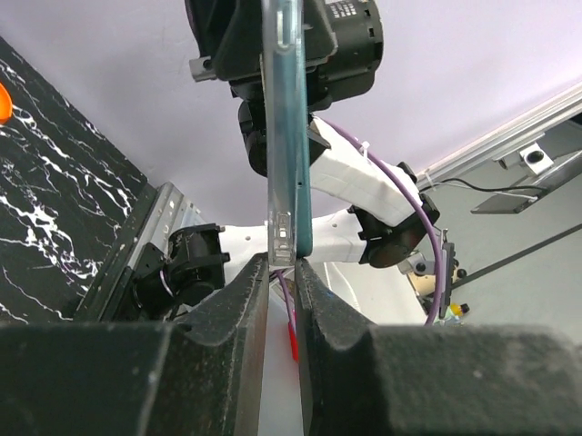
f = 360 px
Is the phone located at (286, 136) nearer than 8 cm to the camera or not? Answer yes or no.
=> No
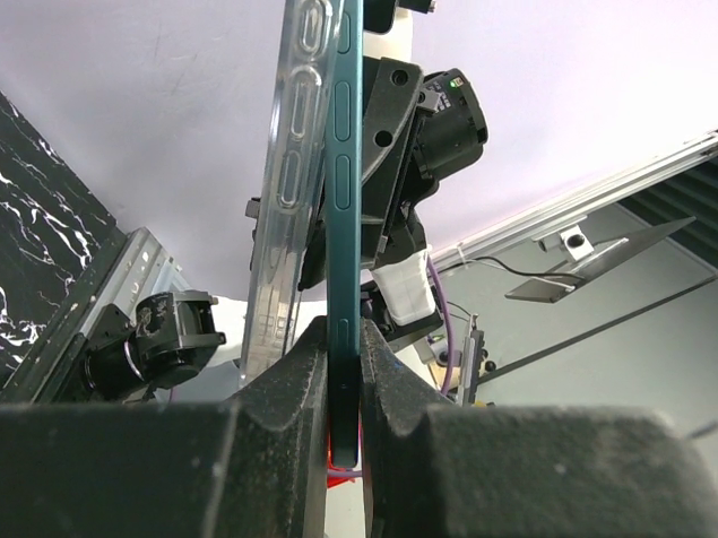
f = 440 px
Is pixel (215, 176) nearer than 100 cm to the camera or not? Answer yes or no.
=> Yes
